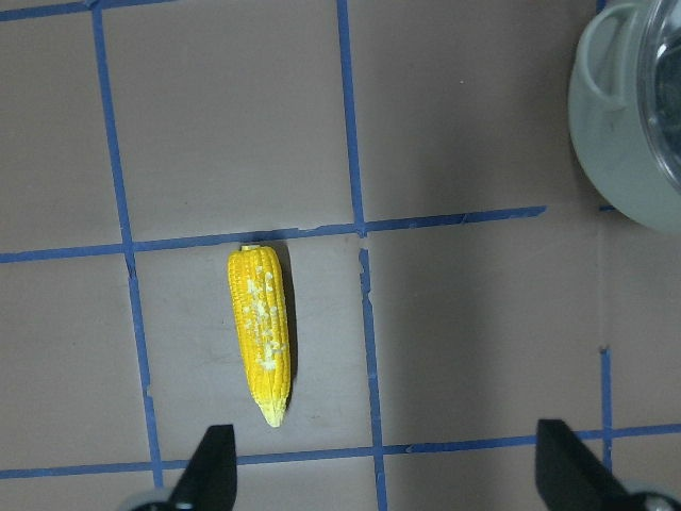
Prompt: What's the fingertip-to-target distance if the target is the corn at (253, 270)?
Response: approx. 31.5 cm

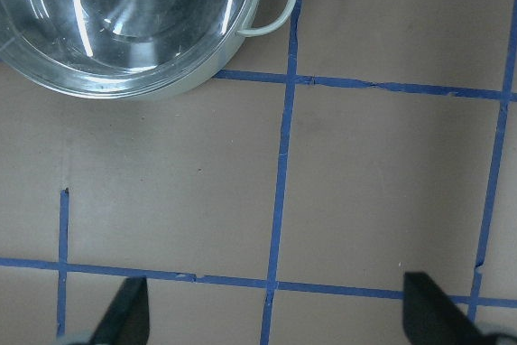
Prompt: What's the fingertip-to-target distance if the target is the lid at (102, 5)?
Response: approx. 32.1 cm

